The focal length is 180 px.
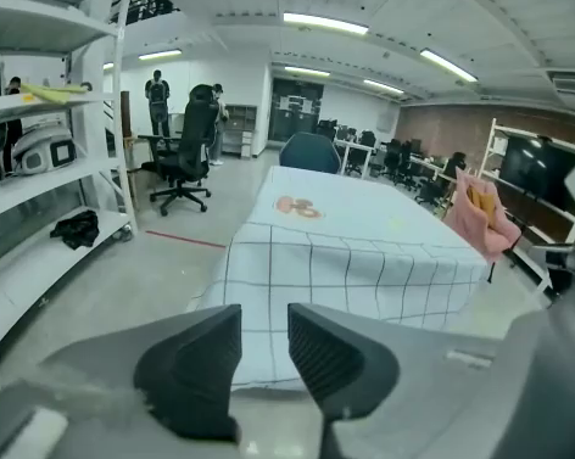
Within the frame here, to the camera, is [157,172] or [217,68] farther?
[217,68]

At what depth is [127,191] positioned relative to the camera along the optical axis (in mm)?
949

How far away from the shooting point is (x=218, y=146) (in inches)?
136.14

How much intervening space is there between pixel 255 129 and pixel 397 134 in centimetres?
494.8

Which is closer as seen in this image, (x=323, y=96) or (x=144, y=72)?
(x=144, y=72)

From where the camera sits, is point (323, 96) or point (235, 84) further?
point (323, 96)

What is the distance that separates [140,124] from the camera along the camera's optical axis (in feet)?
11.413

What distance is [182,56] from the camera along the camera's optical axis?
9.249ft

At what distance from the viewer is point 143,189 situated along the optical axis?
5.802 feet

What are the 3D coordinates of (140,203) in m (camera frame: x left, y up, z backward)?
(1.465, 0.237, -1.485)

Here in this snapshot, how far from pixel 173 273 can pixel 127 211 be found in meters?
0.596

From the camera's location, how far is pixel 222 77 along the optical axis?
3.232 meters

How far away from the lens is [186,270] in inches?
39.00

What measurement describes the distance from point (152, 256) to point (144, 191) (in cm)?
124.3

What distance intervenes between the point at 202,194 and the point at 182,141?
2.647 feet

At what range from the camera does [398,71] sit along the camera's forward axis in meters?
3.246

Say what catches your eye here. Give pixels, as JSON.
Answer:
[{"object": "tablecloth", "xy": [352, 250]}]

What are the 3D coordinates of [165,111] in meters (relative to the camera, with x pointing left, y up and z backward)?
(2.581, 2.543, -2.941)
